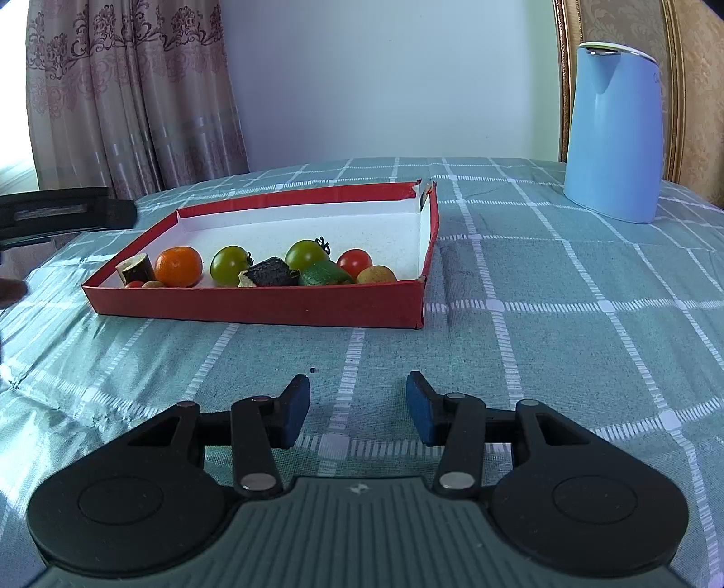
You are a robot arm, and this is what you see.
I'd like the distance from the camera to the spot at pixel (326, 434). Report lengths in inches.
Somewhere near 6.0 in.
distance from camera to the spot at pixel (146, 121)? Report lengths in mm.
Roughly 866 mm.
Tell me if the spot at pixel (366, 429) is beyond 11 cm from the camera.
Yes
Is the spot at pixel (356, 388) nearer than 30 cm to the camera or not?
Yes
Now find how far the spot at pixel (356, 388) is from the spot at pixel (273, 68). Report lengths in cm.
Somewhere around 132.1 cm.
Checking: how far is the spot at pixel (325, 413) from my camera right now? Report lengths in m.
0.162 m, roughly.
